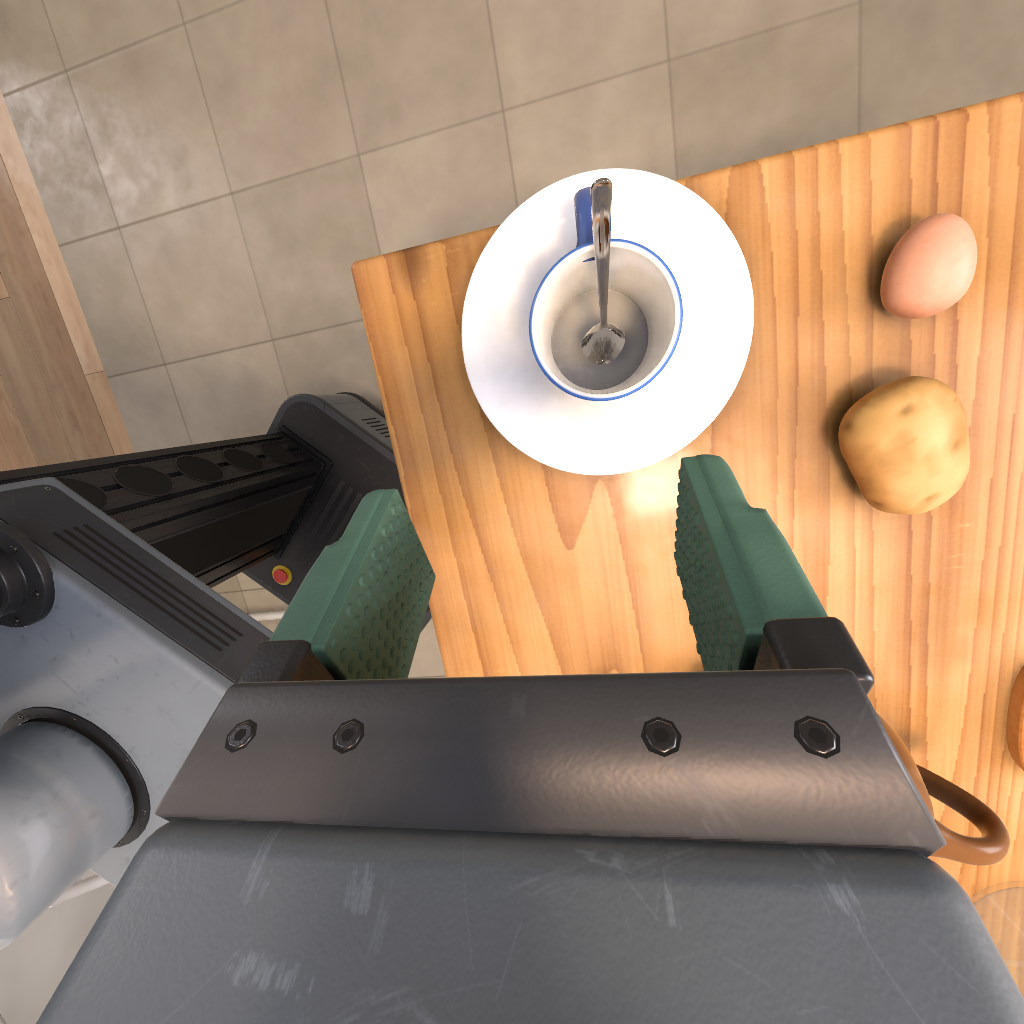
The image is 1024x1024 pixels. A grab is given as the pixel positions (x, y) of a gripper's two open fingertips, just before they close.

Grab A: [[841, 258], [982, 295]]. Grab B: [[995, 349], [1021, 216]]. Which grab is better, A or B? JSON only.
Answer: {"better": "A", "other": "misses"}

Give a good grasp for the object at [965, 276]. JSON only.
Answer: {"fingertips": [[906, 202], [923, 339]]}

